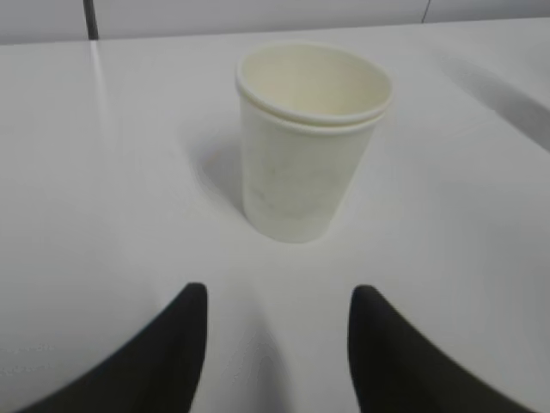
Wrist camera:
### Find the depth of the cup at (x=306, y=147). Answer in a sentence.
In this image, the depth of the cup at (x=306, y=147) is roughly 17.2 cm.

### Check which of point (x=1, y=142) and point (x=290, y=260) is farther from the camera. Answer in a sentence.
Between point (x=1, y=142) and point (x=290, y=260), the more distant from the lens is point (x=1, y=142).

### What distance separates point (x=59, y=167) from the camera? Answer in a sentence.
Relative to the camera, point (x=59, y=167) sits at a depth of 24.9 cm.

### Say the depth of point (x=87, y=222). Answer in a sentence.
From the viewpoint of this photo, point (x=87, y=222) is 22.0 cm away.

### Who's farther from the camera here, point (x=102, y=96) or point (x=31, y=261)? Answer in a sentence.
Checking point (x=102, y=96) against point (x=31, y=261), the farther from the camera turns out to be point (x=102, y=96).

### For this image, is point (x=227, y=301) less than 30 cm away from the camera?
yes

